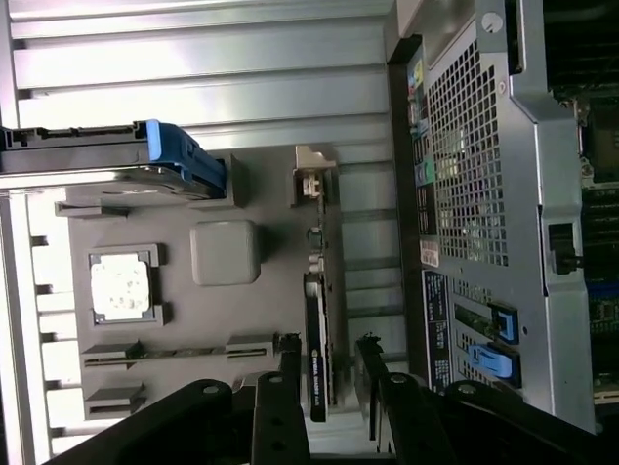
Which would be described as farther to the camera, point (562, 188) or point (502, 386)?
point (502, 386)

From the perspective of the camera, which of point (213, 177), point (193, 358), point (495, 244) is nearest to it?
point (495, 244)

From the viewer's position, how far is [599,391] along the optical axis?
0.956ft

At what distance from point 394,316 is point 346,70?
20.3 cm

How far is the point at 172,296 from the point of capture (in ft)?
1.00

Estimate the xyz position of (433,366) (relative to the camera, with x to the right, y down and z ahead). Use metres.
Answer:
(0.097, 0.105, 0.297)

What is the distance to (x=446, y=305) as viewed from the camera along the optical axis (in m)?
0.30

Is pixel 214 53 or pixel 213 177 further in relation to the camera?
pixel 214 53

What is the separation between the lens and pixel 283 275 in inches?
12.11

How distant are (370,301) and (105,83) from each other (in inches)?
10.99

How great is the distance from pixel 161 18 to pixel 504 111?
0.28 metres

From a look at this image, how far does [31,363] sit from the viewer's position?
1.029 ft

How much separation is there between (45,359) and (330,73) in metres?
0.33

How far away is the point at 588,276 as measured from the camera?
29.9cm

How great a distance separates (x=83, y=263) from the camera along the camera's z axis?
304mm

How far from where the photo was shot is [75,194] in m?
0.20

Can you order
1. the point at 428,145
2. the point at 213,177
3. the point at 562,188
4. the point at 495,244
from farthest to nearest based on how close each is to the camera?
the point at 428,145 > the point at 213,177 > the point at 495,244 > the point at 562,188

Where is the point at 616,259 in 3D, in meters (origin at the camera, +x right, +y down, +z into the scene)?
(0.241, 0.021, 0.299)

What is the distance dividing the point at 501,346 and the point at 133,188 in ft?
0.64

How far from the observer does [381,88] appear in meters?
0.31

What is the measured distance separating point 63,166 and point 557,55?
342 mm

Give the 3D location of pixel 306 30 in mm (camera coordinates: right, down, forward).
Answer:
(-3, -162, 310)
